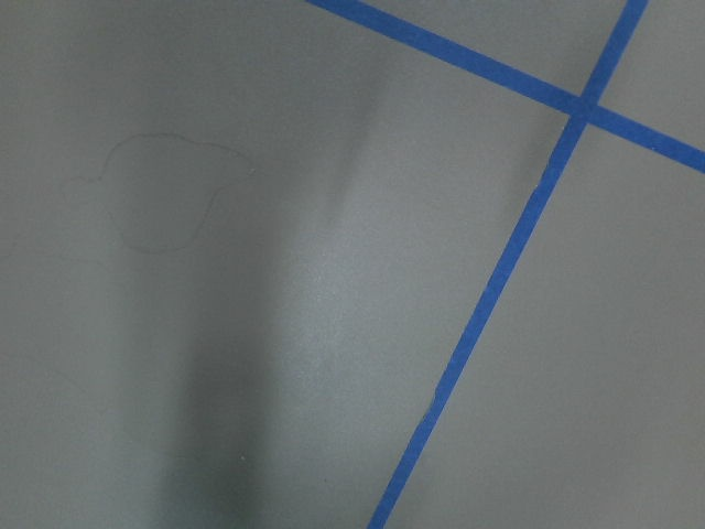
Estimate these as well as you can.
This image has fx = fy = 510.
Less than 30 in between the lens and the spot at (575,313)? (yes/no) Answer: yes
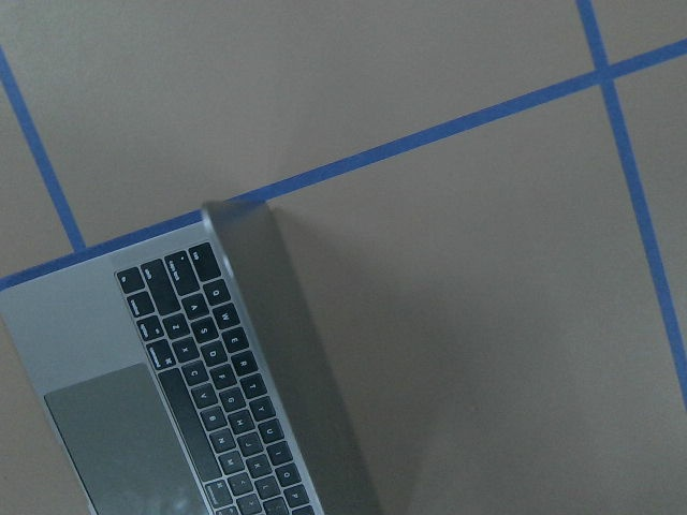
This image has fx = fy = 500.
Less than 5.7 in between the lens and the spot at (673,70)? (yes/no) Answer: no
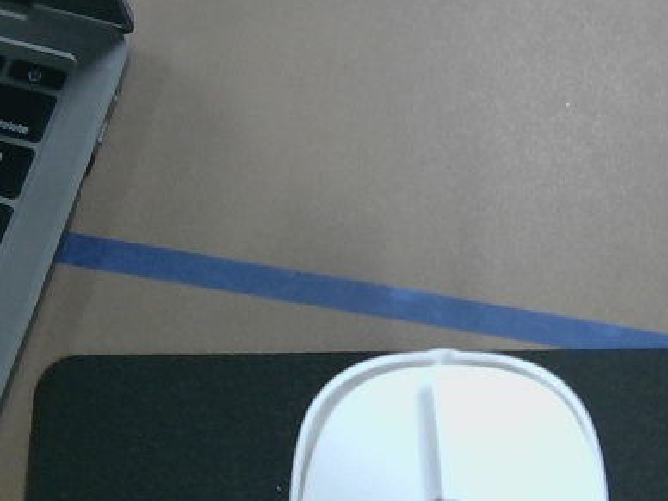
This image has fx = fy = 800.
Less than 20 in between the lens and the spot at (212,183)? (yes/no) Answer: yes
